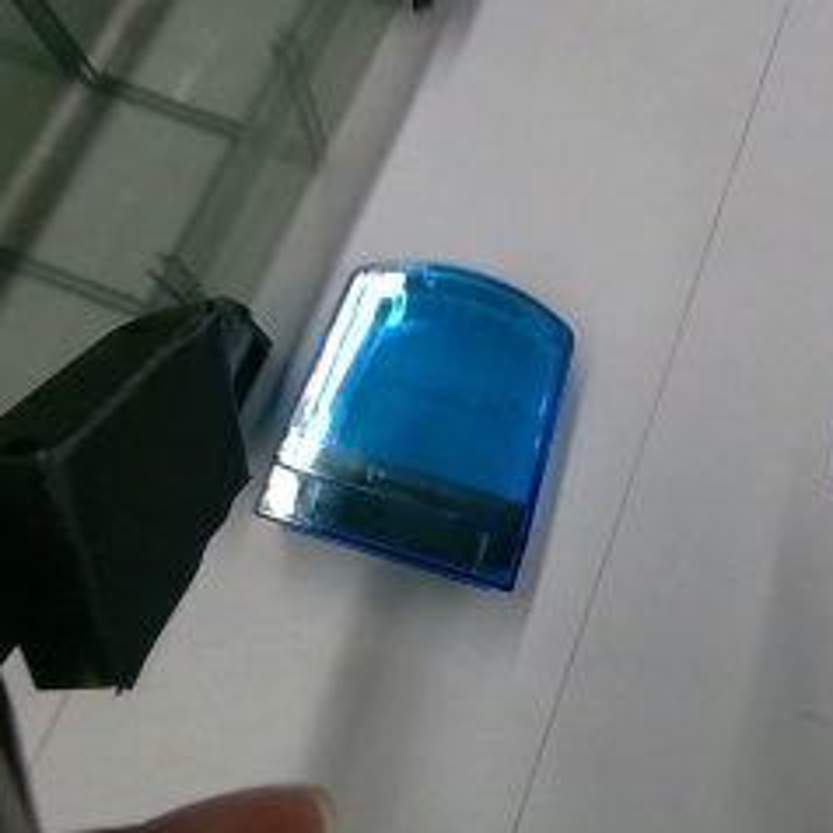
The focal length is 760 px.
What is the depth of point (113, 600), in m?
0.07
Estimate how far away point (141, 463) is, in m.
0.08
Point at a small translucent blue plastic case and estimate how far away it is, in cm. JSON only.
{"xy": [411, 463], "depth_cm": 14.3}
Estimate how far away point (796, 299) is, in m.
0.18
